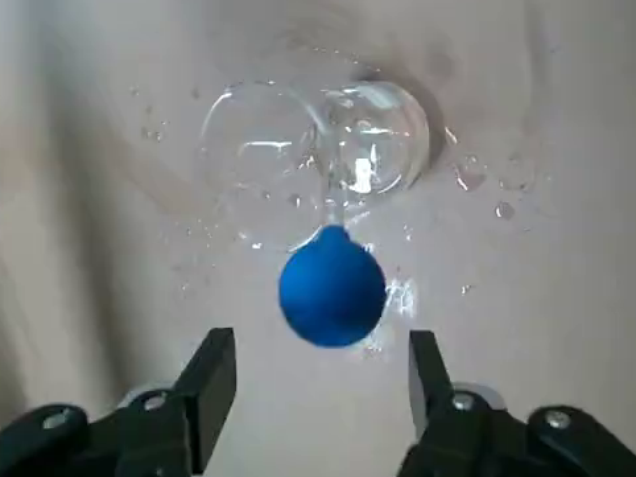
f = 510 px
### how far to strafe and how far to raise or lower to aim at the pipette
Right by 0.3 cm, then up by 1.9 cm.

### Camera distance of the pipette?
About 15.3 cm.

